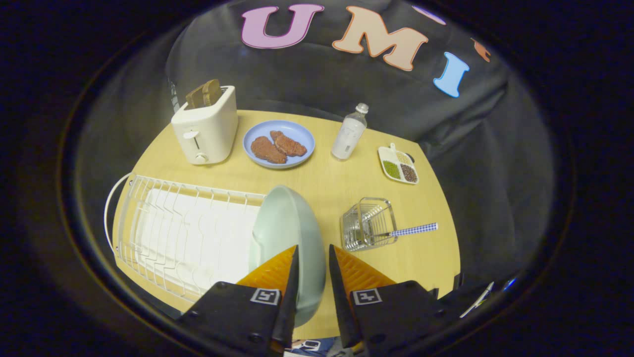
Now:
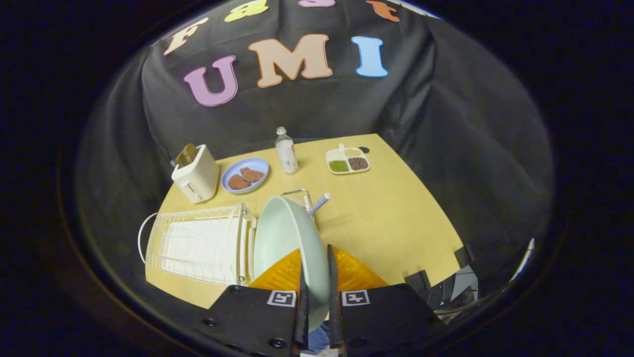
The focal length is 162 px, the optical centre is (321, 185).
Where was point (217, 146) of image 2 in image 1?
[240, 92]
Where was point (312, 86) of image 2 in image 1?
[384, 72]
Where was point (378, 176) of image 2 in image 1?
[422, 194]
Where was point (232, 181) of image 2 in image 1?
[257, 144]
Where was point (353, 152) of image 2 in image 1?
[403, 158]
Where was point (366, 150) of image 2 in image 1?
[413, 161]
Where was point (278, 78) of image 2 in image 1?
[359, 48]
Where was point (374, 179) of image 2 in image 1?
[419, 197]
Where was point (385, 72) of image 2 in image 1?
[457, 94]
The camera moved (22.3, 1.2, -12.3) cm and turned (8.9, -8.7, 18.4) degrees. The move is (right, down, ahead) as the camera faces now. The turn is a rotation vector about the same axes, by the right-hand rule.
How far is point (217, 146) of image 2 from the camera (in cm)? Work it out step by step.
In image 1: (240, 92)
Lens distortion: too large to triangulate
Depth by eye ~ 81.3 cm
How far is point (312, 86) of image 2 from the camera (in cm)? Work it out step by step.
In image 1: (384, 72)
Lens distortion: too large to triangulate
Depth by eye ~ 65.1 cm
